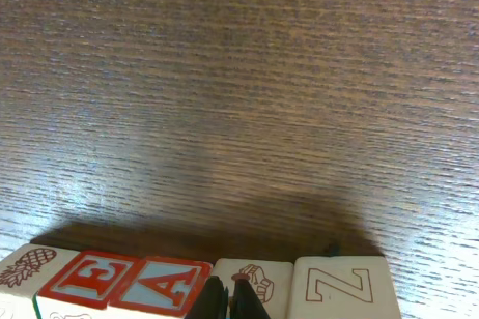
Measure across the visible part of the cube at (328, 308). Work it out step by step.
Physical size: about 2.9 cm
Endpoints: (289, 308), (398, 308)
Size in pixels = 398 - 289 = 109 px
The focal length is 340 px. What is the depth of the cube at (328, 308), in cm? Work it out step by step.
Depth = focal length * physical size / size in pixels = 340 * 2.9 / 109 = 9.0 cm
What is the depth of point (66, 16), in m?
0.109
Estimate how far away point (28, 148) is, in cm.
13.4
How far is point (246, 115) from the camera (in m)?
0.106
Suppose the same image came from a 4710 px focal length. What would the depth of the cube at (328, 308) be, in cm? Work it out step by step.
Depth = focal length * physical size / size in pixels = 4710 * 2.9 / 109 = 125.3 cm
